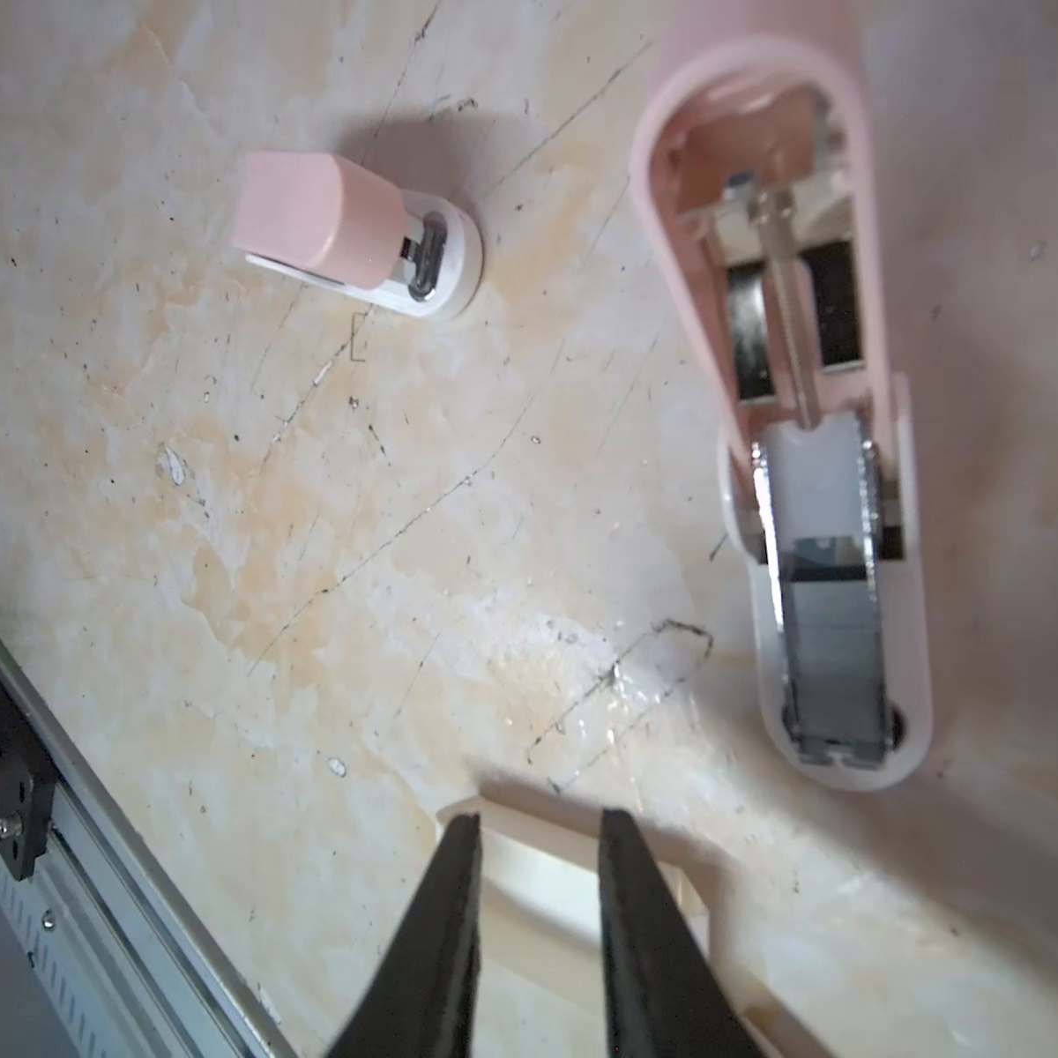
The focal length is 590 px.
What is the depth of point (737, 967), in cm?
12.5
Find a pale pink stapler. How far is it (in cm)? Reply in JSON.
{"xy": [329, 226], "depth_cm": 11.9}
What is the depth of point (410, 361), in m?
0.16
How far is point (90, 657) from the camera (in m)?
0.28
